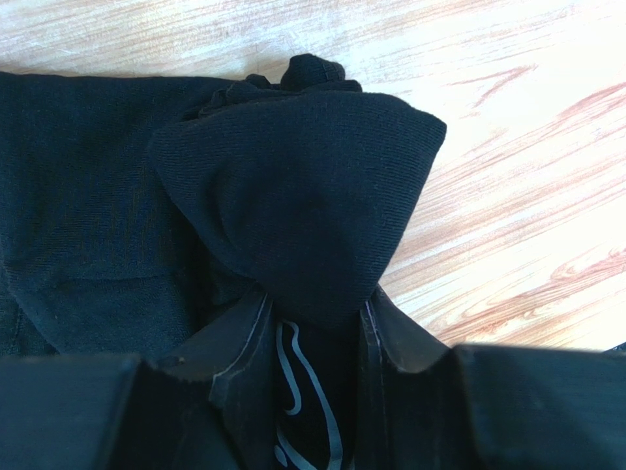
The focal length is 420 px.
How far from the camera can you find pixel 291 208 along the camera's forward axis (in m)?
0.12

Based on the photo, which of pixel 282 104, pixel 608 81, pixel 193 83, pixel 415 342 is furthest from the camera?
pixel 608 81

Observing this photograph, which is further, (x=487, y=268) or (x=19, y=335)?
(x=487, y=268)

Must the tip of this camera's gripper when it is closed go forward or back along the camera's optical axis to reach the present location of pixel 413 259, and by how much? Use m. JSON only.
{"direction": "forward", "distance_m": 0.046}

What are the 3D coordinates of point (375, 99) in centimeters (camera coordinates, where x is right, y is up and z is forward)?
(1.7, 3.8, 11.7)

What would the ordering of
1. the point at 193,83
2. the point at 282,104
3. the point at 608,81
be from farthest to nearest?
1. the point at 608,81
2. the point at 193,83
3. the point at 282,104

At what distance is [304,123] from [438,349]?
0.07 m

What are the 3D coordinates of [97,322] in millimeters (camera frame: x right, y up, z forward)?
(-81, -33, 157)

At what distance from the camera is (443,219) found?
0.19 meters

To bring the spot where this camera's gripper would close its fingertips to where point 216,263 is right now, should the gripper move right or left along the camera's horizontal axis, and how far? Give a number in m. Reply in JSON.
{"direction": "left", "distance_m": 0.037}

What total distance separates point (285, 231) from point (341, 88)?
57 millimetres

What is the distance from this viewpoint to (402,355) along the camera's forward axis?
75 mm

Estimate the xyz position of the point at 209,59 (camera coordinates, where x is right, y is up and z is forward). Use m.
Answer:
(-0.035, 0.059, 0.140)

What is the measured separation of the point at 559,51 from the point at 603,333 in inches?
7.00

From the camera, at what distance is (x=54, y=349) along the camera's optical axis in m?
0.16

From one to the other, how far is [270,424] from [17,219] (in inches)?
4.14

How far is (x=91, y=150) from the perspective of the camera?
14.0 centimetres

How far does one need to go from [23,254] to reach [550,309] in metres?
0.25

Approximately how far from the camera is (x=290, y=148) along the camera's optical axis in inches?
4.52

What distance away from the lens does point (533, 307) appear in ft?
0.76

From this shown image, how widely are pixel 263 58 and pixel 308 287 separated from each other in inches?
3.22

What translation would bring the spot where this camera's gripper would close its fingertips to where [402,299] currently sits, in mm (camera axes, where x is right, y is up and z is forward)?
(43, -14, 53)

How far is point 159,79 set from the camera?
0.449ft

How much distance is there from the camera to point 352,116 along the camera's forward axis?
0.12 m

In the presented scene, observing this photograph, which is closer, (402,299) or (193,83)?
(193,83)

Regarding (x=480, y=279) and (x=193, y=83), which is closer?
(x=193, y=83)

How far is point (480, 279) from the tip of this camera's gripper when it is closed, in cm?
10.5
